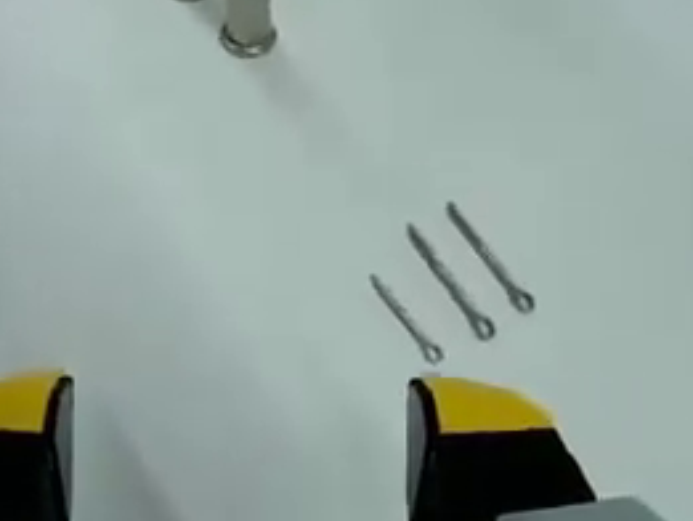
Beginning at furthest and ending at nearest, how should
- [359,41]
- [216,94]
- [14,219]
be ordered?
[359,41] > [216,94] > [14,219]

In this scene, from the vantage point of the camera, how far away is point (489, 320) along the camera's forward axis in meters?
0.205

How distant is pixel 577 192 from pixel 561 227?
0.020 m

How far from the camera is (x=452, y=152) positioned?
230mm

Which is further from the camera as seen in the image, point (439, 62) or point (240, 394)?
point (439, 62)

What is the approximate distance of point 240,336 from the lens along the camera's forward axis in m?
0.192

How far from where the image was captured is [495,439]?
9.4 cm

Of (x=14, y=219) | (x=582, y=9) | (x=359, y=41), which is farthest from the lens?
(x=582, y=9)

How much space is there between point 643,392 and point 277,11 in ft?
0.775

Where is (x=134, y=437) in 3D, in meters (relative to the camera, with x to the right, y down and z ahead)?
(-0.067, 0.062, 0.174)

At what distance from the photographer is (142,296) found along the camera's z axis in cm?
19.1

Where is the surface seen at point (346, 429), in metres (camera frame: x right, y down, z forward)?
(0.002, 0.057, 0.186)

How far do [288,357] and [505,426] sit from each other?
0.349 feet

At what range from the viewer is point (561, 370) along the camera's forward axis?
203 mm

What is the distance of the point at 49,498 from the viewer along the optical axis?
75 mm

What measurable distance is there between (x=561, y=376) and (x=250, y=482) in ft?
0.384

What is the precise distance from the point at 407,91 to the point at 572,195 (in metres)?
0.086

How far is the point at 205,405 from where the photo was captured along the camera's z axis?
0.182m

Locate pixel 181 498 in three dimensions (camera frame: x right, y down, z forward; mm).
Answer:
(-49, 81, 170)

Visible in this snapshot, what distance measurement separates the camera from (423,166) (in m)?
0.226

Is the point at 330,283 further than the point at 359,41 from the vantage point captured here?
No

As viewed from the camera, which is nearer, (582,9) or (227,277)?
(227,277)
